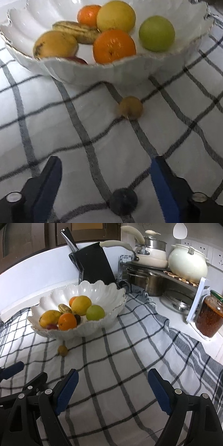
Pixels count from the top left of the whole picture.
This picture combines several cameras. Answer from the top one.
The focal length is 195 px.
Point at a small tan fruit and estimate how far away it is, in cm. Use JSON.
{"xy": [131, 108], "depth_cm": 17.9}
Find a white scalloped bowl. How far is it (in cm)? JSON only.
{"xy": [184, 19], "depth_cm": 25.6}
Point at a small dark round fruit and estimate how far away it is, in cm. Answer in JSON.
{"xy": [123, 201], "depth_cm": 13.0}
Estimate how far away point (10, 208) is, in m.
0.063
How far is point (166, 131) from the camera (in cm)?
18.0
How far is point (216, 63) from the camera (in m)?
0.245
